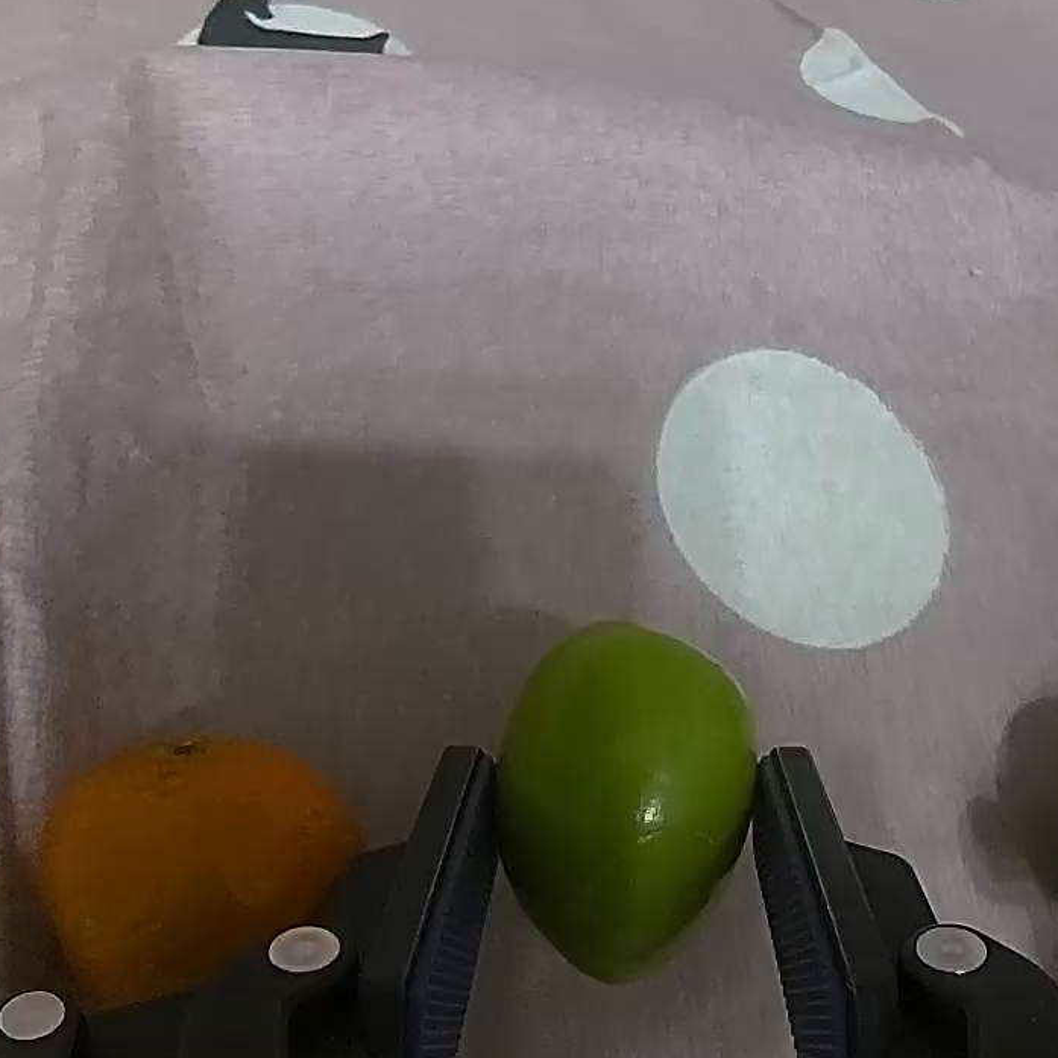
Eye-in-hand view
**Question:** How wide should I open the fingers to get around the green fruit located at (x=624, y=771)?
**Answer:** 33 millimetres.

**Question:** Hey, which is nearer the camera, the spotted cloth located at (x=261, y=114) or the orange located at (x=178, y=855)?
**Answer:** The orange.

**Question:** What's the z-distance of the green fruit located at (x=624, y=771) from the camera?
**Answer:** 106 millimetres.

